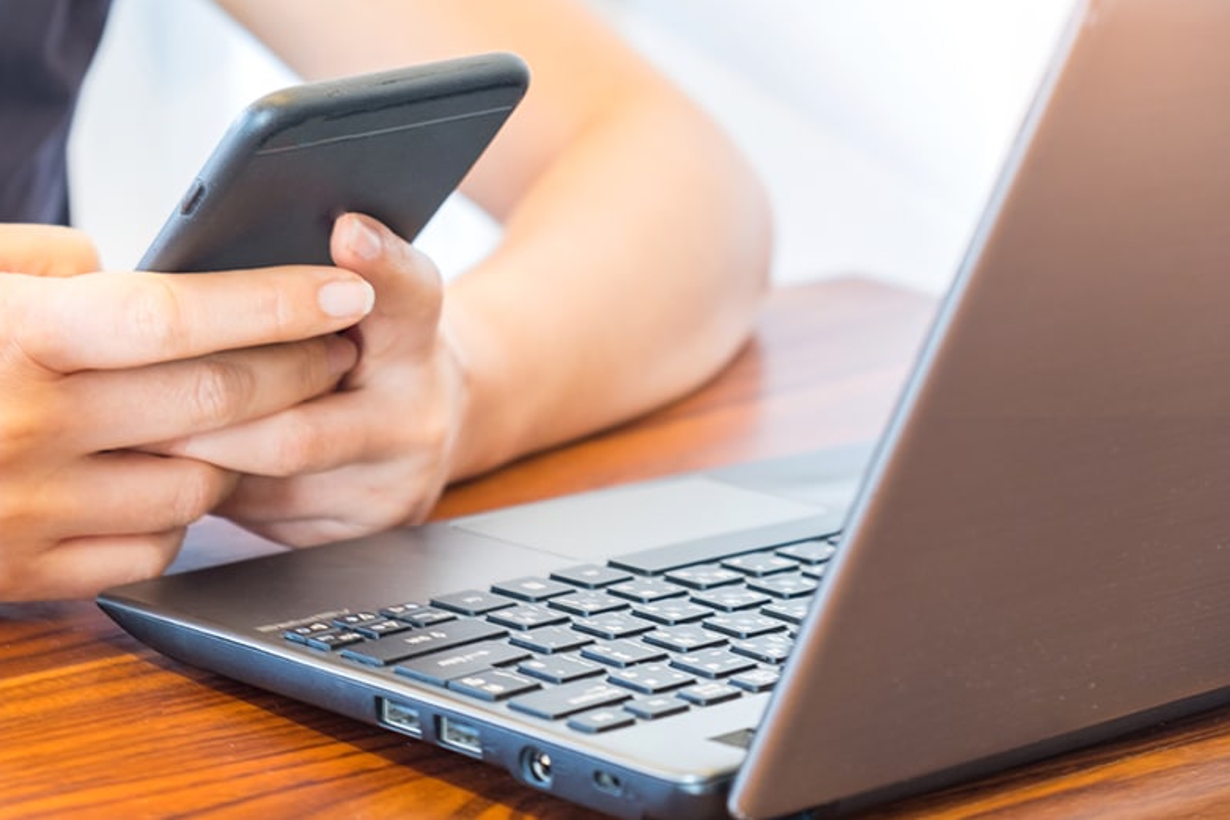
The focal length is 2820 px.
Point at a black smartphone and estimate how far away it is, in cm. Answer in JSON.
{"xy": [337, 162], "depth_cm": 78.2}
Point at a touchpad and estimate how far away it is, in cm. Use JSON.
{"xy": [636, 517], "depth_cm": 89.3}
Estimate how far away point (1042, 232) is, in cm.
62.9
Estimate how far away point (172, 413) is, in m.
0.825
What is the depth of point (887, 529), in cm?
64.0
